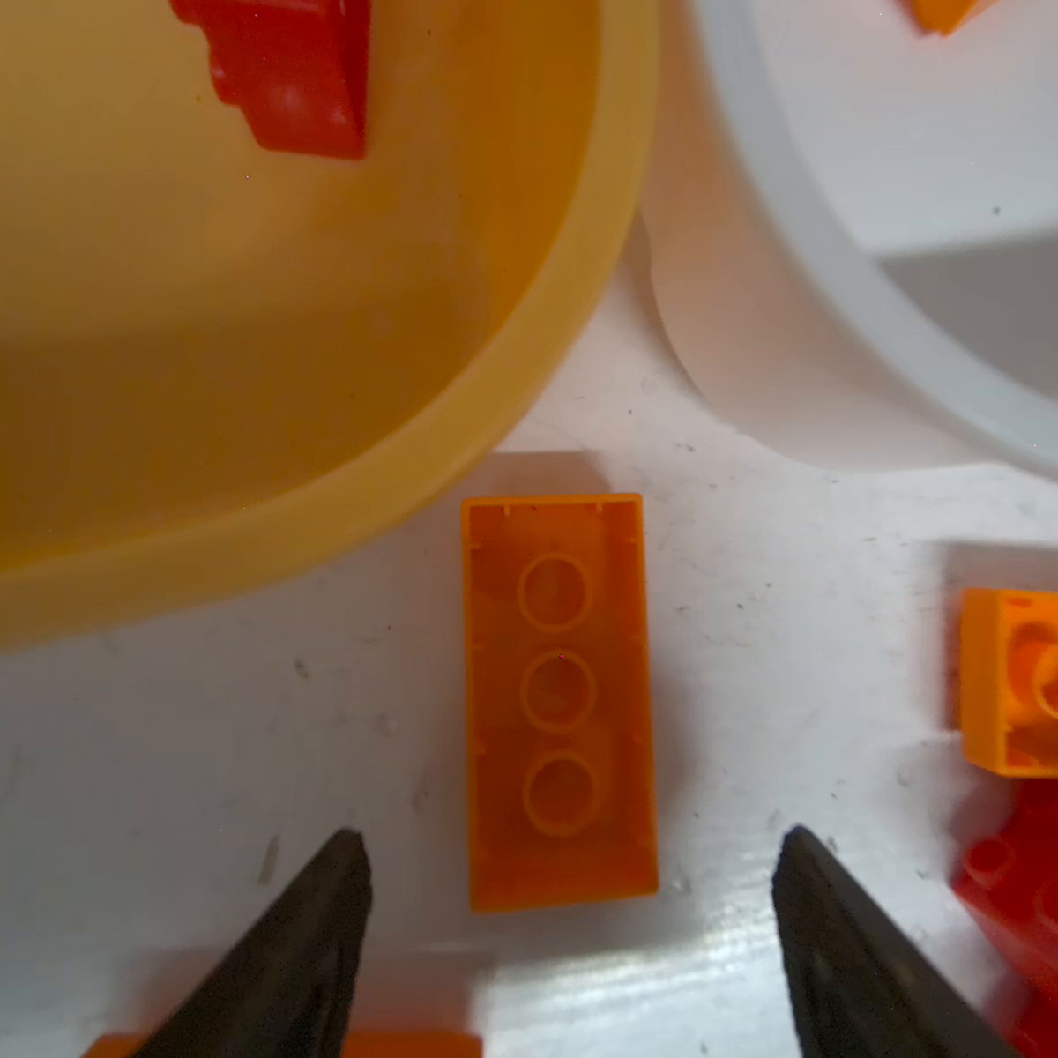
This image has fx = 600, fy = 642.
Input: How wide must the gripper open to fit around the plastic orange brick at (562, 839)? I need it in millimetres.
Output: 31 millimetres wide.
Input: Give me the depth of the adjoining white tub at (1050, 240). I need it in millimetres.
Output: 129 millimetres or so.
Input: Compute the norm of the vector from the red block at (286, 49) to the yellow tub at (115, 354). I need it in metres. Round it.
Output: Straight line: 0.06 metres.
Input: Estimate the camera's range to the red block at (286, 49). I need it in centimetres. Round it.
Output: About 9 centimetres.
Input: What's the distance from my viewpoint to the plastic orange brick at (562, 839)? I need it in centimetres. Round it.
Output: The plastic orange brick at (562, 839) sits about 10 centimetres away.
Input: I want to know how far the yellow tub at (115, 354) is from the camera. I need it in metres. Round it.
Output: Looks like 0.11 metres.
